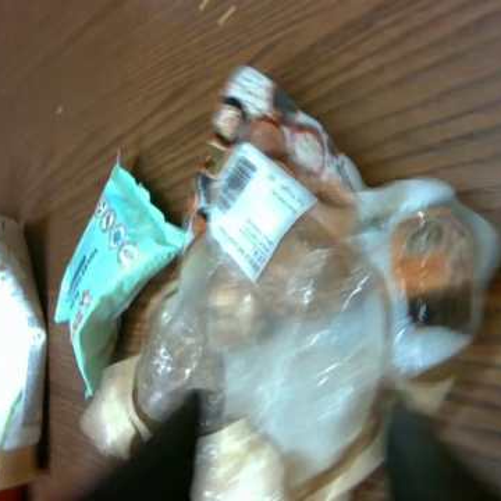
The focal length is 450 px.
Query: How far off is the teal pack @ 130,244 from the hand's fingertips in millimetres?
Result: Something like 181 millimetres.
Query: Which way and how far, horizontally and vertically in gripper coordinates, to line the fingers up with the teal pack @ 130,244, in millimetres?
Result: It's 90 millimetres left and 30 millimetres down.
